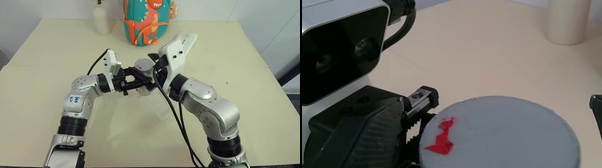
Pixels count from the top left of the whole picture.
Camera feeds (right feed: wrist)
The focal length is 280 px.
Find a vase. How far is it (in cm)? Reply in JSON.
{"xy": [570, 6], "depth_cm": 49.6}
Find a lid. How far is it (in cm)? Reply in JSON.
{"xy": [500, 157], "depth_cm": 7.6}
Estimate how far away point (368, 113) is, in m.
0.079
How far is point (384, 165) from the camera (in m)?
0.083
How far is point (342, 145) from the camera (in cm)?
6.5
